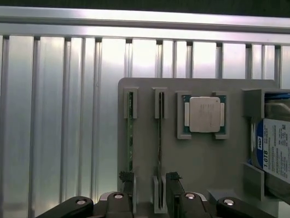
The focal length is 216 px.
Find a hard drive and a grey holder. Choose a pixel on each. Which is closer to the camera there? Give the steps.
Hard drive: pixel (288, 151), depth ~ 20.5 cm
Grey holder: pixel (195, 156), depth ~ 27.2 cm
Depths: 20.5 < 27.2
Closer to the camera: hard drive
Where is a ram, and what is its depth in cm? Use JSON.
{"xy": [159, 135], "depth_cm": 26.0}
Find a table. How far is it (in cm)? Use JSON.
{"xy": [47, 118], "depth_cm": 27.6}
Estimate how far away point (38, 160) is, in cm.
27.5
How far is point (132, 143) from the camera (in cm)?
26.3
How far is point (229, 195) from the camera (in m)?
0.26
